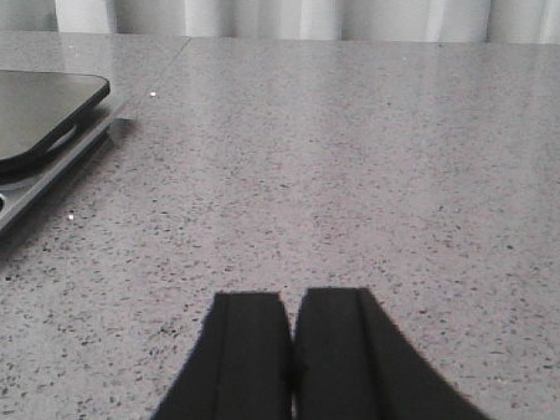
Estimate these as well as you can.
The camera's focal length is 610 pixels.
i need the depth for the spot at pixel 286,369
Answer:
roughly 8.7 cm
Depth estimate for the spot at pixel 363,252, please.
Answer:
roughly 29.8 cm
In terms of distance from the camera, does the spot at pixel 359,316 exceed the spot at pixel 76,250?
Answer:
no
